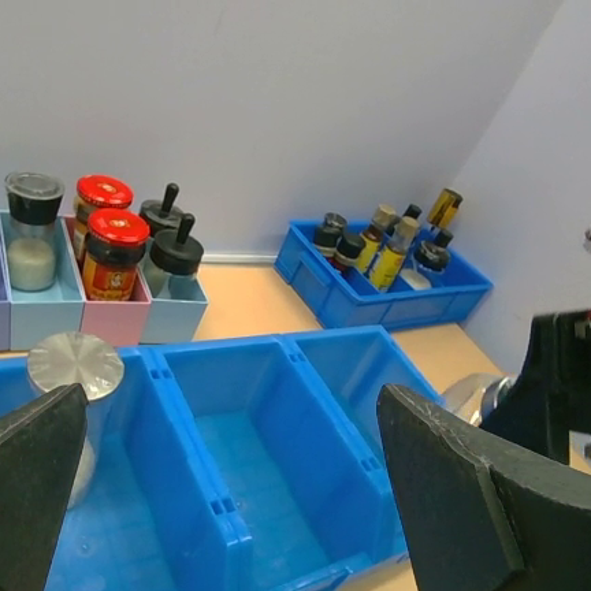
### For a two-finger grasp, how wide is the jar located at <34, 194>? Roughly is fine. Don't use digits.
Six centimetres

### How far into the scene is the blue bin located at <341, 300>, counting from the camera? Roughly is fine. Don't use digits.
Seventy-six centimetres

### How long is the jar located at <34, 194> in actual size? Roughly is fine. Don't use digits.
Fourteen centimetres

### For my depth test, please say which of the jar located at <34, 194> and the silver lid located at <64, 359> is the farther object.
The jar

